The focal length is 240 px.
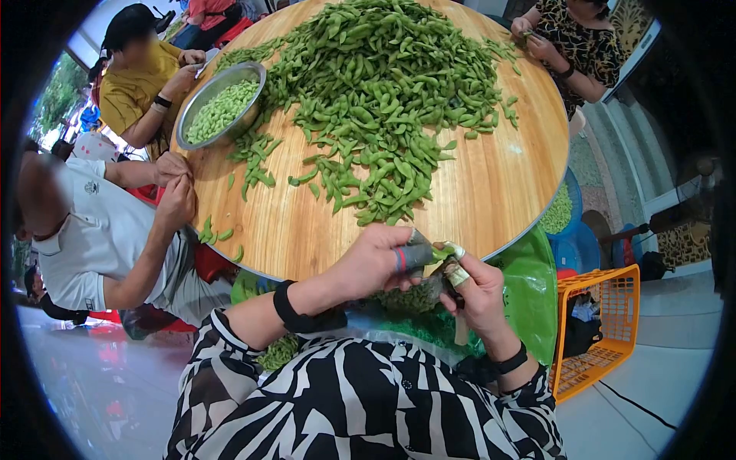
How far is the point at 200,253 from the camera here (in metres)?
0.71

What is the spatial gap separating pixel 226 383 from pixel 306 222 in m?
0.27

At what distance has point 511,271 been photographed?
0.48m

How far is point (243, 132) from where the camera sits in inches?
15.65

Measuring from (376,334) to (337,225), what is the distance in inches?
7.19

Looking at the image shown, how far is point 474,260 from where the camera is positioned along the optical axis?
0.26 meters

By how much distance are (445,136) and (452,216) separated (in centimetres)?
15.7

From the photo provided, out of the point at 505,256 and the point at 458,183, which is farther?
the point at 505,256

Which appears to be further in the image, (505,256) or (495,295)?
(505,256)

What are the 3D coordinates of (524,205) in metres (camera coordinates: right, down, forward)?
(0.282, -0.063, 0.362)

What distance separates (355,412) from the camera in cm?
16.5

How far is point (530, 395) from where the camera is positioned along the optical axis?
0.777 feet

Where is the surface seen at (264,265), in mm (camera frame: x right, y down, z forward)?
(-178, 43, 367)

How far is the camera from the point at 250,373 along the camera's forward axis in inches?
8.66

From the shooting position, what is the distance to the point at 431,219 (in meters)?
0.37

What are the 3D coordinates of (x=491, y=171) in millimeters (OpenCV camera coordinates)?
(222, -124, 377)

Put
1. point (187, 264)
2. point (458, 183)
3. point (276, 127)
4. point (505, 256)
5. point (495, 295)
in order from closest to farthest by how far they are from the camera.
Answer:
point (495, 295) < point (458, 183) < point (276, 127) < point (505, 256) < point (187, 264)

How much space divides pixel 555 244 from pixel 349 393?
113.2 cm

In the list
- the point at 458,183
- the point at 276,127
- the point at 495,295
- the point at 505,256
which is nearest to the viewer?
the point at 495,295

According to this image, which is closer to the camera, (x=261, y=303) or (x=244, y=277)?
(x=261, y=303)

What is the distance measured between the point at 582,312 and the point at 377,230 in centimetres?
71.7

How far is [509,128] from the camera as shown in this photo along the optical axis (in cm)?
38.9

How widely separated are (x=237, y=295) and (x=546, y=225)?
42.17 inches
